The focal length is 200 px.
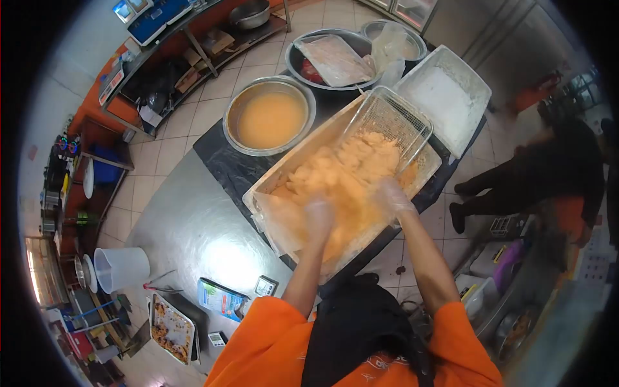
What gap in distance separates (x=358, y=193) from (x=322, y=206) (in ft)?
0.65

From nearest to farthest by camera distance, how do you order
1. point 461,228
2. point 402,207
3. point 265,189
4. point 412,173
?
point 402,207 < point 265,189 < point 412,173 < point 461,228

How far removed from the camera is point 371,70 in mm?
602

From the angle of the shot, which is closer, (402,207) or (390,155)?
(402,207)

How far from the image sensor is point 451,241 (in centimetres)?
145.2

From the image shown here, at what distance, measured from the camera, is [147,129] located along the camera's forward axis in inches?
52.60

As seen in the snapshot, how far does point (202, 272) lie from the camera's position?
64.4 cm

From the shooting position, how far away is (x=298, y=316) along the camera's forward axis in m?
0.35

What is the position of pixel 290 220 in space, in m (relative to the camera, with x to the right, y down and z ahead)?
(-0.082, 0.053, 0.552)

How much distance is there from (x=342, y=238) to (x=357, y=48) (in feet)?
2.40

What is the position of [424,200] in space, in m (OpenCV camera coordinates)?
(0.381, -0.003, 0.651)

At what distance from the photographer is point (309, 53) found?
570 millimetres

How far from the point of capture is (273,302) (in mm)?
384

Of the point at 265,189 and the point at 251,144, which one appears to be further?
the point at 251,144

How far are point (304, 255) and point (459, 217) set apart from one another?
5.265 ft

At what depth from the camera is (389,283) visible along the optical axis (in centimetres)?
138.0

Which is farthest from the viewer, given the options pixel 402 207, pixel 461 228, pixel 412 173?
pixel 461 228

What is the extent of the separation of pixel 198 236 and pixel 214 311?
305 mm

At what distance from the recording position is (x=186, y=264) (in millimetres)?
643

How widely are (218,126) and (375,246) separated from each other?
78.7cm

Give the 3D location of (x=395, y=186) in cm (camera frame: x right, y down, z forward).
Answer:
(18.6, -3.8, 46.2)

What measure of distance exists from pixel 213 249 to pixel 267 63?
1774 mm
